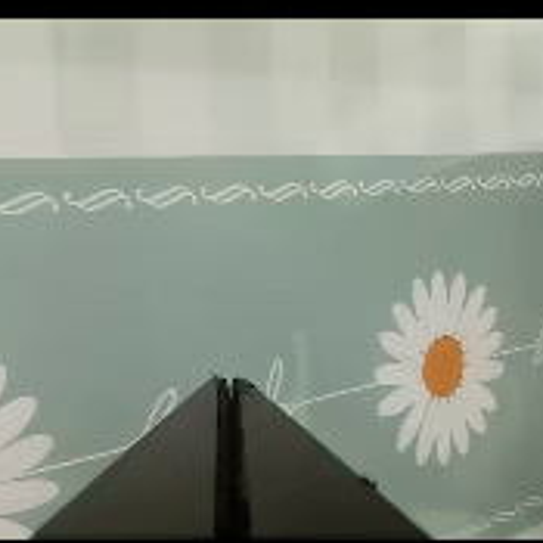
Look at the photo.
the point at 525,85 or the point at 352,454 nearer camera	point at 352,454
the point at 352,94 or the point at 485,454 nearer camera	point at 352,94
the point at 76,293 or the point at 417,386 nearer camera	point at 76,293
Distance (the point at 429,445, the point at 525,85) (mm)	247
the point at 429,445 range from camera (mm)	455
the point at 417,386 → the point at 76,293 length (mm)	222
